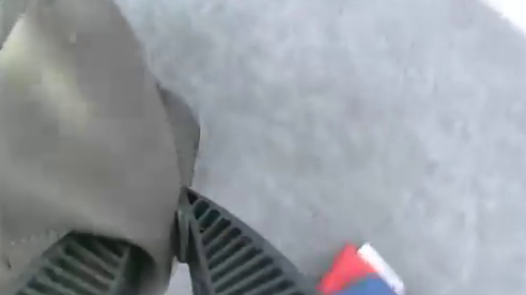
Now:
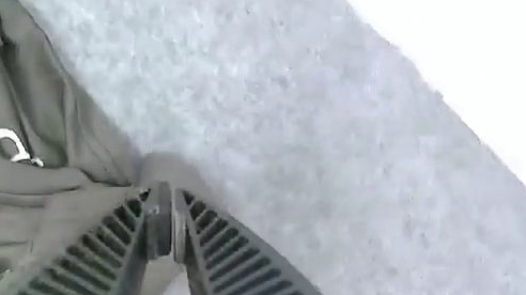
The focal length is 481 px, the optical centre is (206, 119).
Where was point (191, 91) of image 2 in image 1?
[212, 5]
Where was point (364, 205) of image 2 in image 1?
[397, 104]
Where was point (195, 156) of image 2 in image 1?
[222, 69]
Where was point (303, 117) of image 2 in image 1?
[327, 21]
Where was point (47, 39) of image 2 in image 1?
out of view
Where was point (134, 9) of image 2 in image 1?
out of view
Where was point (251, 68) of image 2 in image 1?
out of view
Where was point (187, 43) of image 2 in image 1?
out of view
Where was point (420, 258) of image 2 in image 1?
[460, 152]
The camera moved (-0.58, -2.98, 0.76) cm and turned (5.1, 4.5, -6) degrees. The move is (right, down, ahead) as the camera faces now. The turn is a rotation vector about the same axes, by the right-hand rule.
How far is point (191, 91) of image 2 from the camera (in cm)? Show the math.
Same point in image 1: (212, 5)
Lens distortion: small
Without the rotation = (212, 5) rotated by (-5.1, -4.5, 6) degrees = (184, 49)
Disparity in y = 49 - 91 = -42 px
Pixels from centre = 49 - 119 = -70 px
Depth = (focal length * move down - pixels from centre * move ahead) / disparity = (481 * (-2.98) - (-70) * 0.76) / (-42) = (-1433.38 - (-53.2)) / (-42) = -1380.18 / (-42) = 32.9 cm
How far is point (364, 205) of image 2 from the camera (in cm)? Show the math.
Same point in image 1: (397, 104)
Lens distortion: small
Without the rotation = (397, 104) rotated by (-5.1, -4.5, 6) degrees = (353, 164)
Disparity in y = 164 - 205 = -41 px
Pixels from centre = 164 - 119 = 45 px
Depth = (focal length * move down - pixels from centre * move ahead) / disparity = (481 * (-2.98) - 45 * 0.76) / (-41) = (-1433.38 - 34.2) / (-41) = -1467.58 / (-41) = 35.8 cm
